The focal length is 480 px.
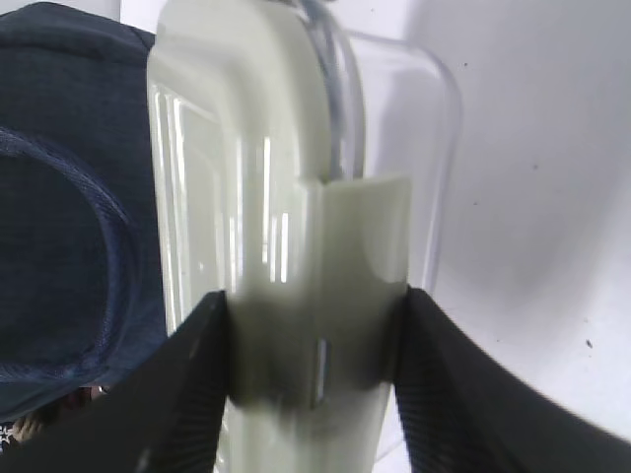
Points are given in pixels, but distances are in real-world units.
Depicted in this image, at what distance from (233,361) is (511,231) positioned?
11.7 cm

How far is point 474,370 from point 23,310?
23.4cm

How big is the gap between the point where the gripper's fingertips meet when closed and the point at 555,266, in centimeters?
9.2

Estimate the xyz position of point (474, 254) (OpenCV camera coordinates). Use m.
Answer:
(0.062, 0.014, 0.191)

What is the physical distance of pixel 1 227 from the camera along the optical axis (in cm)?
23.2

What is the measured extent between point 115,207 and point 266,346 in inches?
5.89

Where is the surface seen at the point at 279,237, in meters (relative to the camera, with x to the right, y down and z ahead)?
(-0.007, 0.004, 0.092)

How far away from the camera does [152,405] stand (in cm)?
7.1

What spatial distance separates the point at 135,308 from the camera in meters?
0.278

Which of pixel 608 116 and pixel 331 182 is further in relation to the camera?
pixel 608 116

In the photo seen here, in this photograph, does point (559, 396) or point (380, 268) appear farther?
point (559, 396)

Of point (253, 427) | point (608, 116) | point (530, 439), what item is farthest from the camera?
point (608, 116)

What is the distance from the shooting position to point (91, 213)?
0.835 feet

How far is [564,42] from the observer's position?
0.160 meters

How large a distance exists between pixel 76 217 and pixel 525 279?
21.4cm

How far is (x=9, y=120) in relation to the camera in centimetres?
22.9

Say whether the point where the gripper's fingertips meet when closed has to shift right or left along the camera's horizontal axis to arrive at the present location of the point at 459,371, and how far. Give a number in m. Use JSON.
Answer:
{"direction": "right", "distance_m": 0.025}

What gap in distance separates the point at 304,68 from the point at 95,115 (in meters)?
0.202

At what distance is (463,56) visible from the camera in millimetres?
194

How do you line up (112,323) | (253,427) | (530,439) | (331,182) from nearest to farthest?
(530,439)
(331,182)
(253,427)
(112,323)

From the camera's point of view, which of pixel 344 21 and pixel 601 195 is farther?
pixel 344 21

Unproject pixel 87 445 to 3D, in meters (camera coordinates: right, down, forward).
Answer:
(-0.029, 0.028, 0.061)

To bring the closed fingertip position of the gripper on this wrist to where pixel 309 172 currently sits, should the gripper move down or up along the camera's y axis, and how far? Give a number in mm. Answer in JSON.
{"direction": "up", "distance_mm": 34}

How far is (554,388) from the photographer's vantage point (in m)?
0.164

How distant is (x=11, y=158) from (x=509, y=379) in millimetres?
239

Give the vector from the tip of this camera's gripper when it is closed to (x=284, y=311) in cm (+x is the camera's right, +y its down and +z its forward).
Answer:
(-0.5, -0.7, -2.7)

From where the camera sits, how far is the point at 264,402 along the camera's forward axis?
0.347ft
